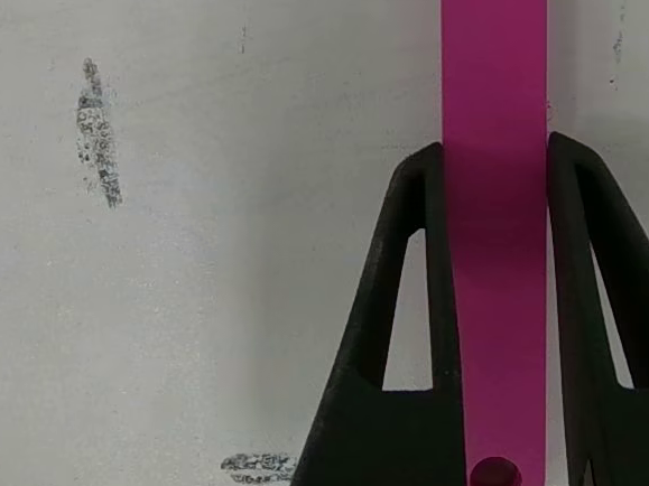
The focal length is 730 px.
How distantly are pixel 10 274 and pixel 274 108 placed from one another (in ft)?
0.192

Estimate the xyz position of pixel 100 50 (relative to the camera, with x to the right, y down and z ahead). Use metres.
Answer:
(-0.040, -0.035, 0.137)

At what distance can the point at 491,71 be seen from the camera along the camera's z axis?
0.384ft

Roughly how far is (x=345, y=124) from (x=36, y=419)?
8.1 cm

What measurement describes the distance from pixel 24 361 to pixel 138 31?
2.56 inches

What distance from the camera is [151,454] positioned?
0.479 feet

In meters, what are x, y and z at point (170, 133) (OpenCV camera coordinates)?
(-0.027, -0.020, 0.137)

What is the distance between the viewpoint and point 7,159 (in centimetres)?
14.3

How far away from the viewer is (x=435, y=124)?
0.422 feet

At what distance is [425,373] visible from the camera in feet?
0.439

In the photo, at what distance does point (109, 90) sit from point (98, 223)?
2.4 centimetres

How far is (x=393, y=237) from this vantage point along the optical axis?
11.3 centimetres

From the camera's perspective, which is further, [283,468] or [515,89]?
[283,468]

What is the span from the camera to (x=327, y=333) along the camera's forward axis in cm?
13.7

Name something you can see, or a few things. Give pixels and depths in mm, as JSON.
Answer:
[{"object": "spare pink bar", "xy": [494, 121], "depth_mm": 118}]

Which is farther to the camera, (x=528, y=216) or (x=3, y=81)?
(x=3, y=81)

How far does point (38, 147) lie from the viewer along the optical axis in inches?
5.58

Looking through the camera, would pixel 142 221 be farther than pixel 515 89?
Yes
